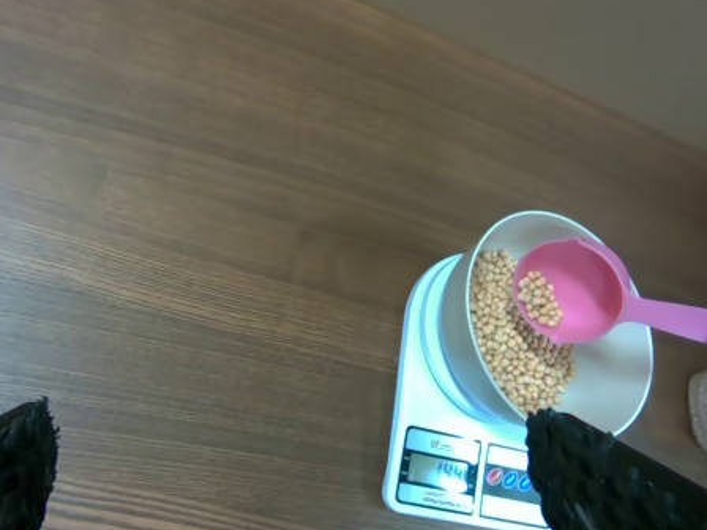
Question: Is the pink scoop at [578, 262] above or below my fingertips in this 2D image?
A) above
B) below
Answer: A) above

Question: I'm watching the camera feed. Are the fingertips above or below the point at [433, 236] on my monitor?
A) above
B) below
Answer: B) below

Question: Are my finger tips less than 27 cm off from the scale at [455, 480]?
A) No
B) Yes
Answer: A) No

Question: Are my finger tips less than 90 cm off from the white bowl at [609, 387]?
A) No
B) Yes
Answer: B) Yes

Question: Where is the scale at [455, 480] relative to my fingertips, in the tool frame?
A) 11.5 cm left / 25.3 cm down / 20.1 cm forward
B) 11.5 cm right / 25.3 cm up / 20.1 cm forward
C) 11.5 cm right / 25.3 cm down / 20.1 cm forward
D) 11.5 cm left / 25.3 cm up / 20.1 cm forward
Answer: C) 11.5 cm right / 25.3 cm down / 20.1 cm forward

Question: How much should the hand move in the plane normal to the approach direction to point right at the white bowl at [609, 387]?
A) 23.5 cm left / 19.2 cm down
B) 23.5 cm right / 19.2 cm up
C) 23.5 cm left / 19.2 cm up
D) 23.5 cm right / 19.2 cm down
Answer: D) 23.5 cm right / 19.2 cm down

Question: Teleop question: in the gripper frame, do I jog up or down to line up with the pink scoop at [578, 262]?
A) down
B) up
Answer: A) down

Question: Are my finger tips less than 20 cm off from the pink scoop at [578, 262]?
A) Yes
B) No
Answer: B) No

